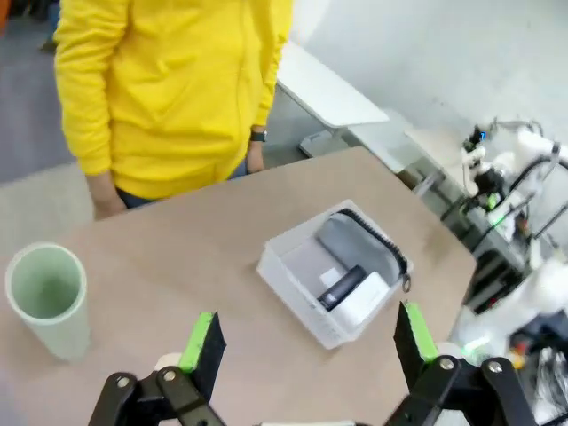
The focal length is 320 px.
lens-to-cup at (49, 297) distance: 31.5 cm
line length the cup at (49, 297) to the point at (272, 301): 35.9 cm
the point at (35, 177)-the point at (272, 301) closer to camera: the point at (272, 301)
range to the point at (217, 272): 53.6 cm
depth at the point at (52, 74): 196.0 cm
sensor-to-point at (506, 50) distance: 232.3 cm
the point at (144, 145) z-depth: 54.1 cm
